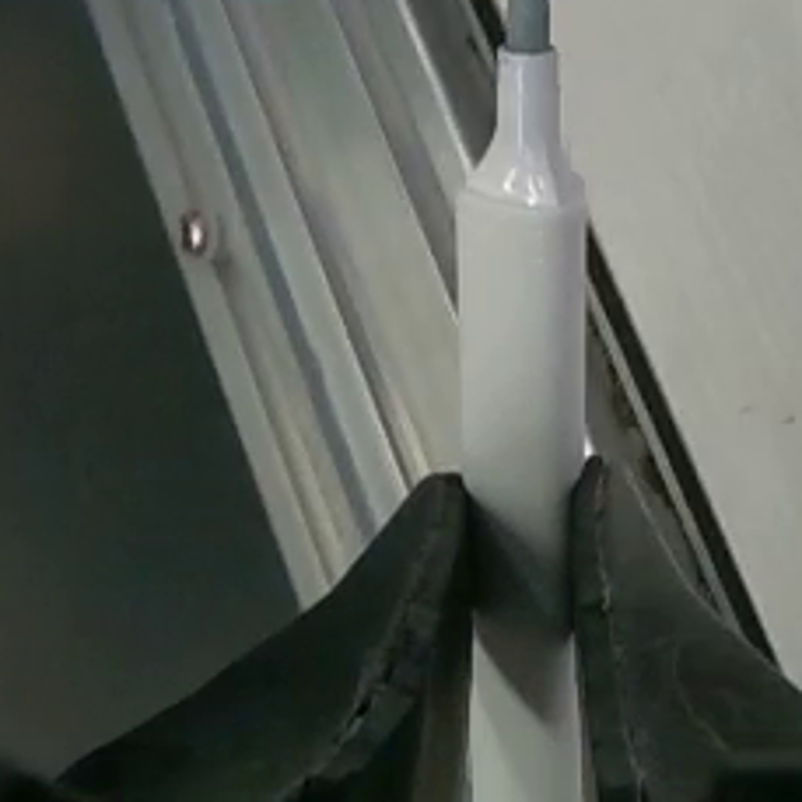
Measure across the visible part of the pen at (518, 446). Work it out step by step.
Real size: about 1.2 cm
Opposite edges: (464, 446), (583, 446)
Size in pixels = 583 - 464 = 119 px
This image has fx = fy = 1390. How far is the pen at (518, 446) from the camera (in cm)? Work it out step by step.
Depth = focal length * real size / size in pixels = 1390 * 1.2 / 119 = 14.0 cm
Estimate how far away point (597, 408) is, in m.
0.243
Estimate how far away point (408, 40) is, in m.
0.265
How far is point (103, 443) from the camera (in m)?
0.338
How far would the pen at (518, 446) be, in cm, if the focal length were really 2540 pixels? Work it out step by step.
Depth = focal length * real size / size in pixels = 2540 * 1.2 / 119 = 25.6 cm
